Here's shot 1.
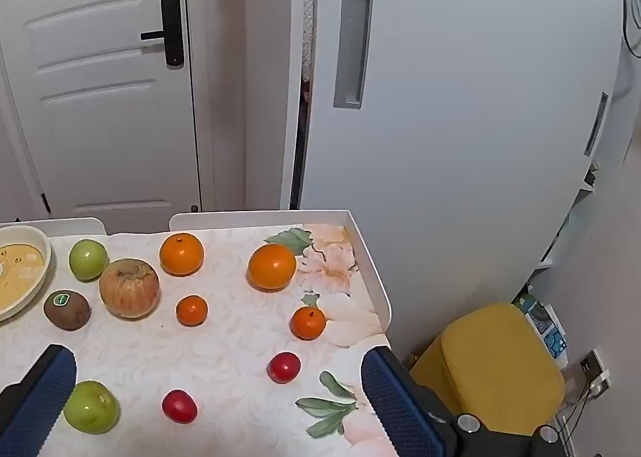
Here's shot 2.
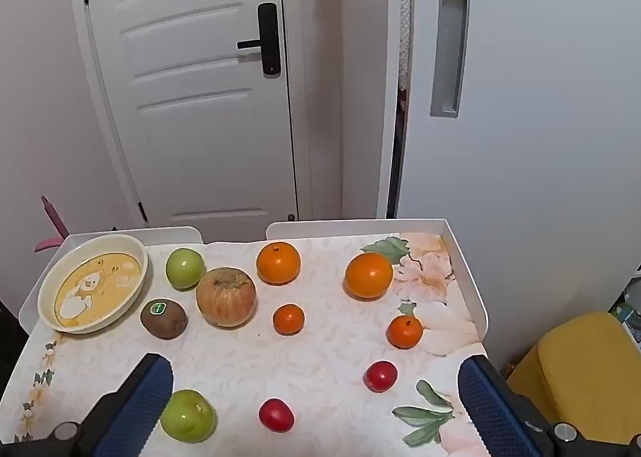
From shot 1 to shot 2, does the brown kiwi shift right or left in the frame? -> right
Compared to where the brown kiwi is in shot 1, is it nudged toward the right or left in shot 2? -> right
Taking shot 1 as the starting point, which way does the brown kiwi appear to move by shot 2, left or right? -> right
